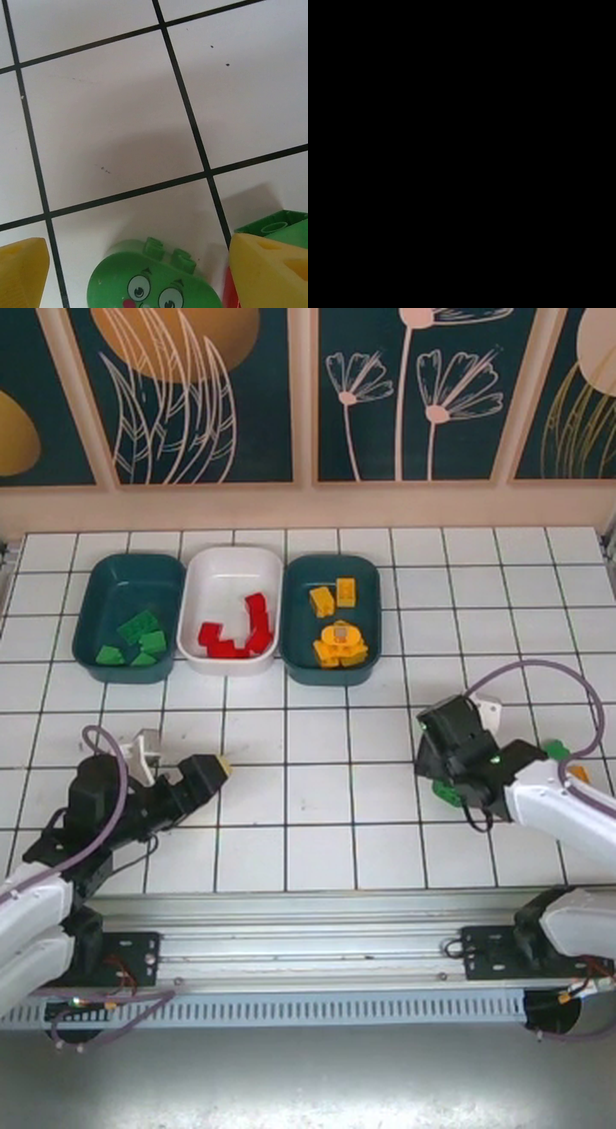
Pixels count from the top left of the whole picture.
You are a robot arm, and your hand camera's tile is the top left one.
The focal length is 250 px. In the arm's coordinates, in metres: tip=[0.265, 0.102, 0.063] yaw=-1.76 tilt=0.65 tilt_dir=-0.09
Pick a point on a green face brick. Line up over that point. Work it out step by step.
Green face brick: pixel (148, 285)
Going straight down, the gripper lands at: (144, 232)
Error right in the picture: about 0.003 m
Error up in the picture: about -0.020 m
Picture right, in the arm's axes = (cos(yaw), sin(yaw)) = (cos(-1.76), sin(-1.76)) = (-0.188, -0.982)
Picture up, in the arm's axes = (-sin(yaw), cos(yaw)) = (0.982, -0.188)
Move = error right * picture right + error up * picture up = 0.003 * (-0.188, -0.982) + (-0.020) * (0.982, -0.188) = (-0.020, 0.001) m
New position = tip + move = (0.265, 0.102) + (-0.020, 0.001) = (0.245, 0.103) m
Distance to move = sqrt((-0.020)^2 + 0.001^2) = 0.02002 m
Lined up before the move (within 0.02 m)? 0.02002 >= 0.02, so no
